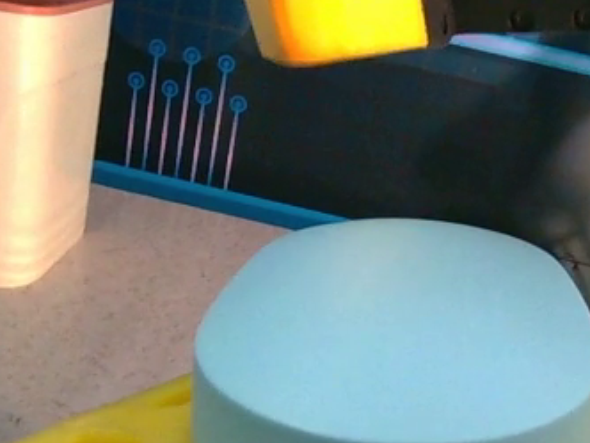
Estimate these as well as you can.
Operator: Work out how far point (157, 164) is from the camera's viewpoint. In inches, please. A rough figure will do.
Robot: Roughly 30 in from the viewpoint.
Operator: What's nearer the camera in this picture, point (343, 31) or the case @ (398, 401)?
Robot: The case @ (398, 401), I think.
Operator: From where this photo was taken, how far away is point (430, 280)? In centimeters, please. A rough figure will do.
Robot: Estimated at 7 cm.
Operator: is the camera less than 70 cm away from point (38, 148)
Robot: yep
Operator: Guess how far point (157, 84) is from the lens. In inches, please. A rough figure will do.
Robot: Maybe 29 in.
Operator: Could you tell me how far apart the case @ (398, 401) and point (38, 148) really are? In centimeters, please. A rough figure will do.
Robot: Approximately 48 cm.
